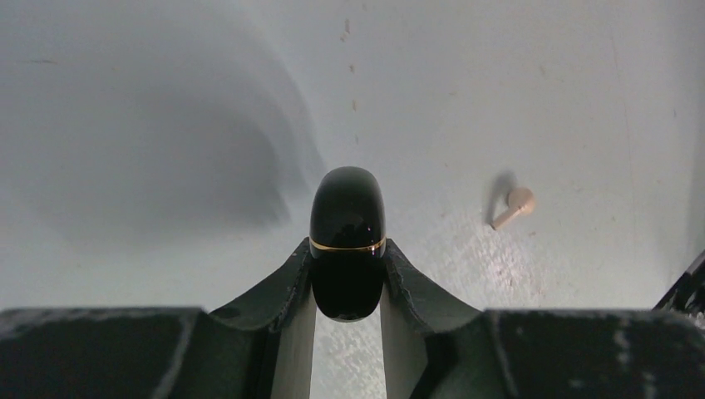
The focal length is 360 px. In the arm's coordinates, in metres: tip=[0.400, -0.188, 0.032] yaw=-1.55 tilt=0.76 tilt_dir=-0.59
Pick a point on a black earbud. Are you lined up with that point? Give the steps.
Black earbud: pixel (348, 238)
Where the gripper would land, going straight down: (329, 229)
Gap right in the image ≈ -0.022 m (measured parallel to the ground, though from here the point appears right of the landing spot)
Gap up in the image ≈ 0.021 m (measured parallel to the ground, though from here the point appears below the landing spot)
Image right, in the arm's axes = (cos(yaw), sin(yaw)) = (cos(-1.55), sin(-1.55)) = (0.021, -1.000)
Image up, in the arm's axes = (-sin(yaw), cos(yaw)) = (1.000, 0.021)
Move = gap right * image right + gap up * image up = -0.022 * (0.021, -1.000) + 0.021 * (1.000, 0.021) = (0.021, 0.022) m
New position = tip + move = (0.400, -0.188) + (0.021, 0.022) = (0.421, -0.166) m
Distance to move = sqrt(0.021^2 + 0.022^2) = 0.030 m
Lined up (within 0.02 m)? 0.030 >= 0.02, so no
